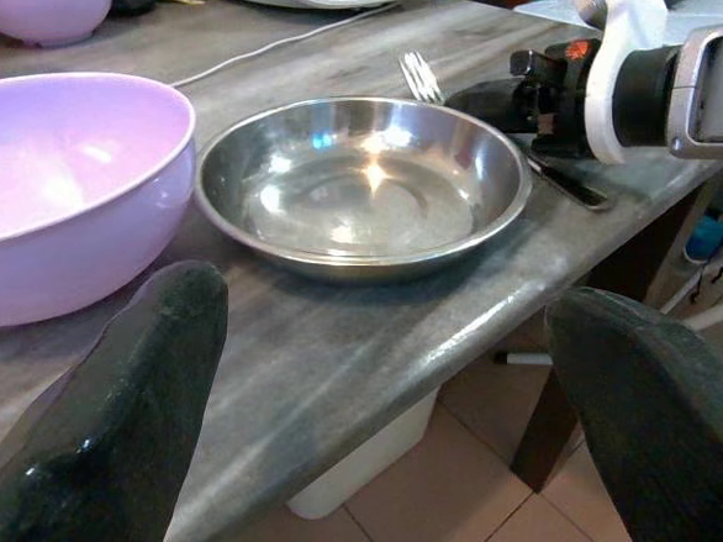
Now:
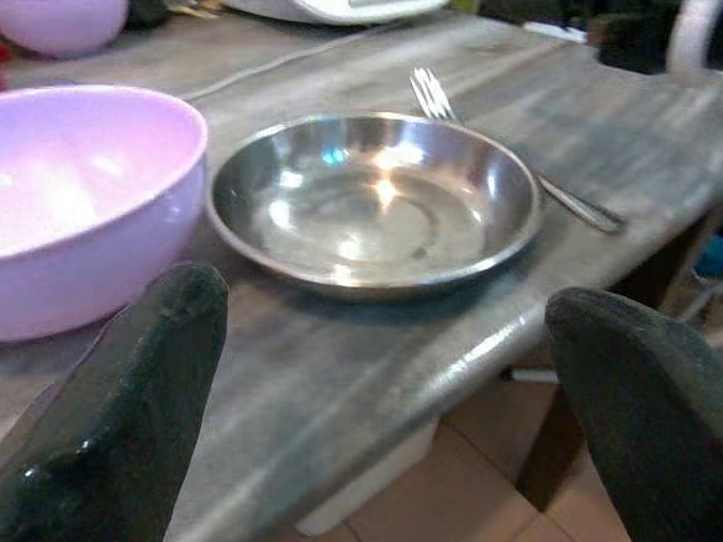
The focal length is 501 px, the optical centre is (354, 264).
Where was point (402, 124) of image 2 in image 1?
[390, 107]
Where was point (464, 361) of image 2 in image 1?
[454, 339]
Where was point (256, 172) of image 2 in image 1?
[245, 157]
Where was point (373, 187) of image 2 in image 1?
[362, 170]
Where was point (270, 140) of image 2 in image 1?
[259, 125]
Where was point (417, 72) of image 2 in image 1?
[407, 56]
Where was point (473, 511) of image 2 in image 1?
[469, 492]
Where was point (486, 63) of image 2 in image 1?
[475, 46]
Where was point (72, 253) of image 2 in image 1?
[62, 238]
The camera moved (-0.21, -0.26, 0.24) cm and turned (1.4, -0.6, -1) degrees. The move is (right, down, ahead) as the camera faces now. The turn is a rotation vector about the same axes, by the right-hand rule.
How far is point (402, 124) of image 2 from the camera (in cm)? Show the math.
Match in image 1: (390, 107)
Lens distortion: small
Without the rotation = (390, 107) rotated by (-1.4, 0.6, 1) degrees = (398, 121)
Parallax in x = 398 - 402 = -4 px, too small to triangulate
Depth ~ 28.8 cm
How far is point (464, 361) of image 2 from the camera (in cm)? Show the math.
Match in image 1: (454, 339)
Lens distortion: small
Without the rotation = (454, 339) rotated by (-1.4, 0.6, 1) degrees = (458, 354)
Parallax in y = 354 - 361 = -7 px, too small to triangulate
Depth ~ 19.1 cm
